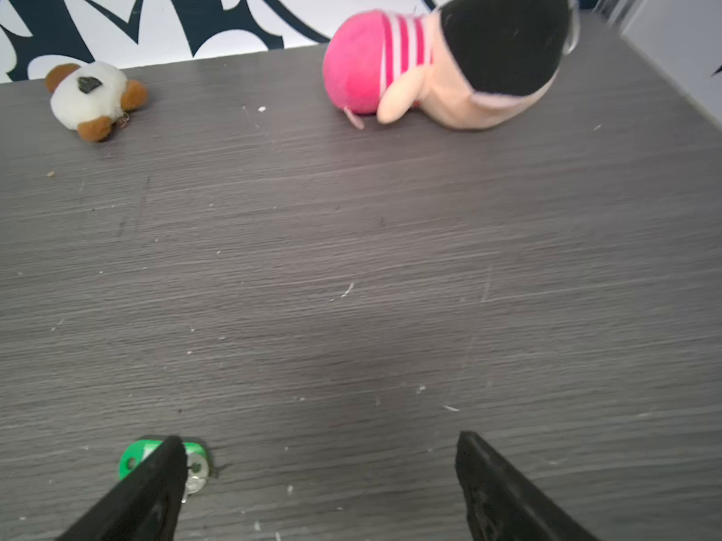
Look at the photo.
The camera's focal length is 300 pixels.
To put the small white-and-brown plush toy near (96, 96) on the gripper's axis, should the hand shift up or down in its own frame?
up
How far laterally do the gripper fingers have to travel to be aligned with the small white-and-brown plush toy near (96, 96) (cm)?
21.2 left
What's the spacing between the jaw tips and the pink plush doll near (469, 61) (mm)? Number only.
257
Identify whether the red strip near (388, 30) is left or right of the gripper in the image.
right
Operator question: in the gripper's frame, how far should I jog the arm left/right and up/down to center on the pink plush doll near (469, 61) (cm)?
11.0 right and 11.8 up
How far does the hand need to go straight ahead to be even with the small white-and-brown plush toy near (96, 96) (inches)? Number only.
10.7
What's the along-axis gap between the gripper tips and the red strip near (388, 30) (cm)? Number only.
22.6
